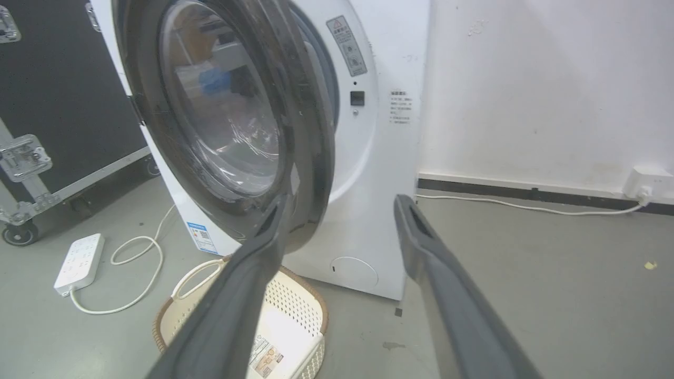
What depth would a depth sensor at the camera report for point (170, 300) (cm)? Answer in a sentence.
The estimated depth of point (170, 300) from the camera is 49.5cm.
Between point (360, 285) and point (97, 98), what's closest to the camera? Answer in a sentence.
Of point (97, 98) and point (360, 285), the one nearer the lens is point (360, 285).
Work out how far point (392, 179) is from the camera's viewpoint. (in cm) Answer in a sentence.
Point (392, 179) lies at roughly 42.9cm from the camera.
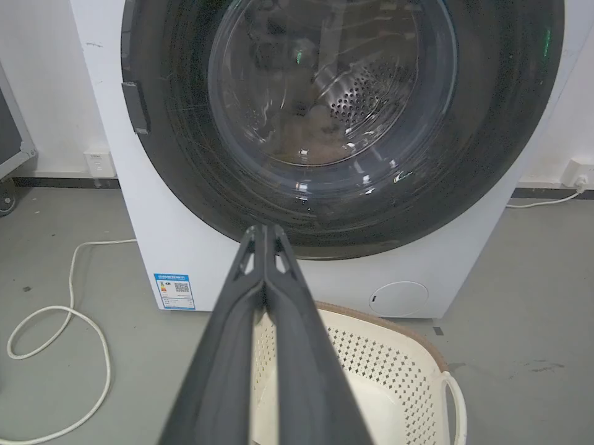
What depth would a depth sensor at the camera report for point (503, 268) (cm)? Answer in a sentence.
The estimated depth of point (503, 268) from the camera is 85.4cm.
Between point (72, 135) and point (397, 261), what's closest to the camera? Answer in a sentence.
Of point (397, 261) and point (72, 135), the one nearer the lens is point (397, 261).
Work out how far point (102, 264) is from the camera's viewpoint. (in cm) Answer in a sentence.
Point (102, 264) lies at roughly 76.8cm from the camera.
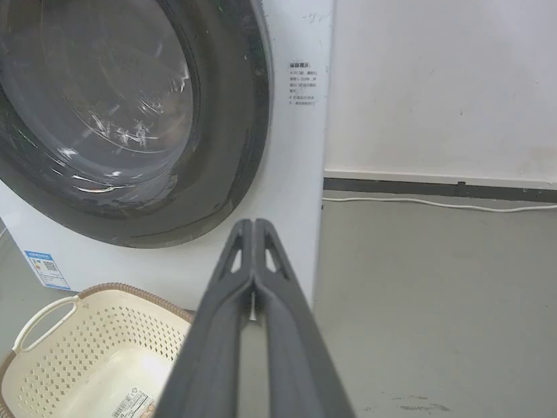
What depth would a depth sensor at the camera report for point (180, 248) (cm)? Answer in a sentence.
The estimated depth of point (180, 248) from the camera is 54.9cm.
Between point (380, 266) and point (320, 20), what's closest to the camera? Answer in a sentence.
Of point (320, 20) and point (380, 266), the one nearer the lens is point (320, 20).
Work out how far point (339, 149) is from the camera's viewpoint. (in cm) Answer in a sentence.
Point (339, 149) lies at roughly 98.7cm from the camera.
